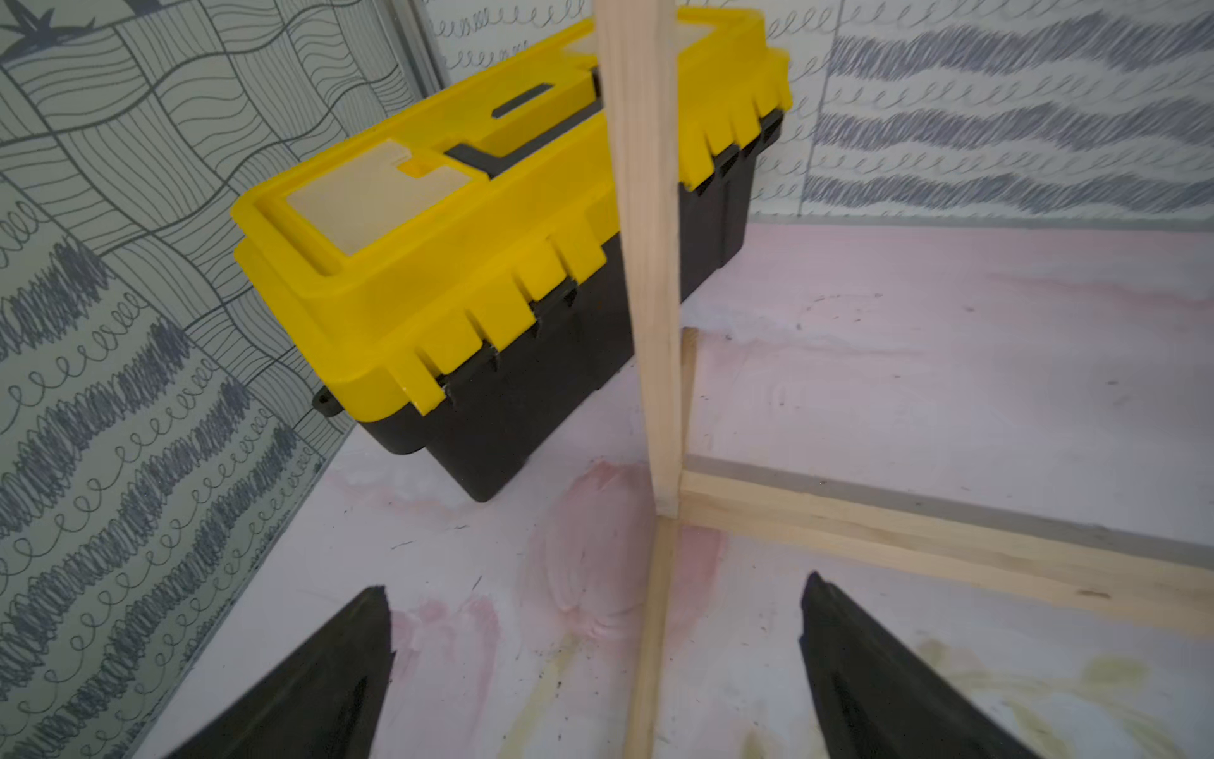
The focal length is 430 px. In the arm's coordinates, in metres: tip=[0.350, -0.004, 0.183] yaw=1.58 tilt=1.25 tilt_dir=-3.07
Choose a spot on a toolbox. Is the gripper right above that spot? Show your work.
Toolbox: at (459, 263)
Where the gripper would land: (653, 713)
Offset right in the picture ≈ -0.058 m
Offset up in the picture ≈ 0.130 m
Picture right, in the arm's axes = (cos(yaw), sin(yaw)) = (cos(1.58), sin(1.58)) = (-0.009, 1.000)
Picture up, in the arm's axes = (-sin(yaw), cos(yaw)) = (-1.000, -0.009)
Move = offset right × picture right + offset up × picture up = -0.058 × (-0.009, 1.000) + 0.130 × (-1.000, -0.009) = (-0.129, -0.059) m
Goal = tip + move = (0.350, -0.004) + (-0.129, -0.059) = (0.221, -0.063) m
Distance to move = √((-0.129)² + (-0.059)²) = 0.142 m
Lined up (within 0.02 m)? 0.142 ≥ 0.02, so no
